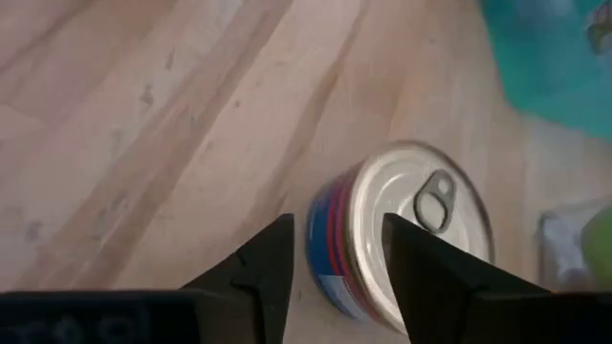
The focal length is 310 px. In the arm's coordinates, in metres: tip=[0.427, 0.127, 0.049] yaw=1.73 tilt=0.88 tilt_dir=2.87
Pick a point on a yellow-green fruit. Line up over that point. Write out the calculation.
Yellow-green fruit: pixel (598, 228)
Spot straight below the gripper: (287, 247)
Gap right in the picture ≈ 0.226 m
Gap up in the picture ≈ 0.027 m
Picture right, in the arm's axes = (cos(yaw), sin(yaw)) = (cos(1.73), sin(1.73)) = (-0.159, 0.987)
Picture up, in the arm's axes = (-sin(yaw), cos(yaw)) = (-0.987, -0.159)
Move = gap right × picture right + gap up × picture up = 0.226 × (-0.159, 0.987) + 0.027 × (-0.987, -0.159) = (-0.063, 0.219) m
Goal = tip + move = (0.427, 0.127) + (-0.063, 0.219) = (0.364, 0.346) m
Distance to move = √((-0.063)² + 0.219²) = 0.228 m
Lined up before moving (within 0.02 m)? 0.228 ≥ 0.02, so no
